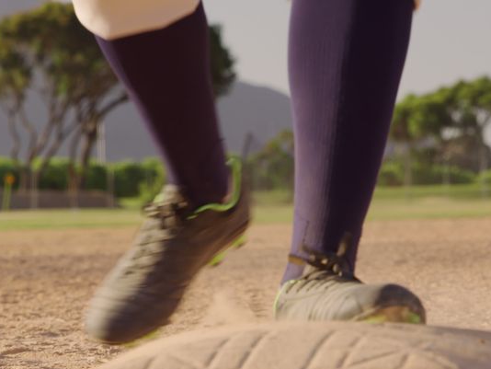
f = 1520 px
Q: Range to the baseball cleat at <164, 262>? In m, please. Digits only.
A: 1.51
